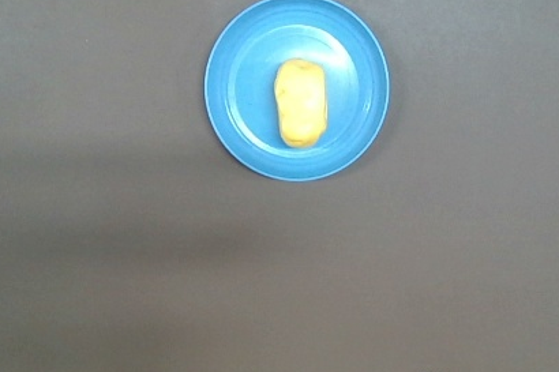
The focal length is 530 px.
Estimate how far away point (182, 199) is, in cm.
61.4
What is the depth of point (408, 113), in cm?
58.9
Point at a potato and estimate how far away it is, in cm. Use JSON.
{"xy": [299, 104], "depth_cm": 53.7}
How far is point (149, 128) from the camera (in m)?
0.597
